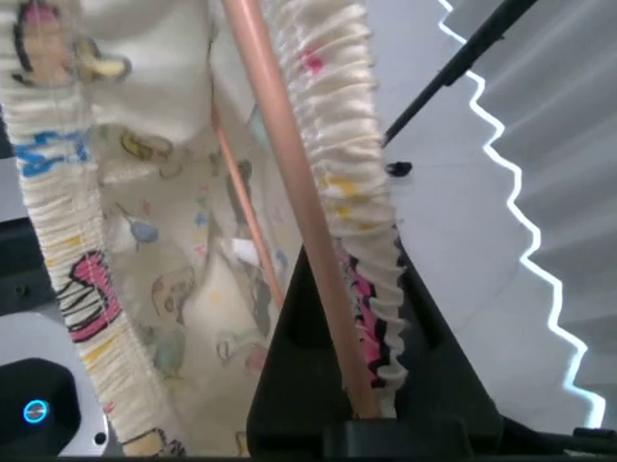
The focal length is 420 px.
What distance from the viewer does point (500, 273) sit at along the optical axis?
1303mm

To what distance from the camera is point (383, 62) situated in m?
1.414

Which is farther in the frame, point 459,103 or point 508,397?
point 459,103

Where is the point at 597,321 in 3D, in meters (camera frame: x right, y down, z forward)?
(0.839, 0.264, 1.201)

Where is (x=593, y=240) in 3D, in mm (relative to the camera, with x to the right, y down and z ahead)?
(822, 28, 1194)

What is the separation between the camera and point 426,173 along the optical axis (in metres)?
1.329

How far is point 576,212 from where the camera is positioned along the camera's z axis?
1.246 m

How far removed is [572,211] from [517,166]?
249 millimetres

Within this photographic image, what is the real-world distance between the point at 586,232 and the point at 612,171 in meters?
0.190

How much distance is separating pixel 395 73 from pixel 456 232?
1.906 feet

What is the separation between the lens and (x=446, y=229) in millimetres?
1287

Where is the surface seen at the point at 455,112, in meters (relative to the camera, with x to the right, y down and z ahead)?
(0.513, -0.416, 1.452)

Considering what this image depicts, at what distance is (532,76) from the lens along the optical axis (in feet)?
4.265

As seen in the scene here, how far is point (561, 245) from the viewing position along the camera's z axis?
128.1cm

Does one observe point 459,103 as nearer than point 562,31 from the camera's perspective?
No

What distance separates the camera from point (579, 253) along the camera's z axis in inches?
48.78

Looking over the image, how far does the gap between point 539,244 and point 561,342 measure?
313 millimetres

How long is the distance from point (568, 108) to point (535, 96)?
0.399ft

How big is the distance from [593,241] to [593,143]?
0.283 metres

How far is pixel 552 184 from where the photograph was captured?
4.252 feet
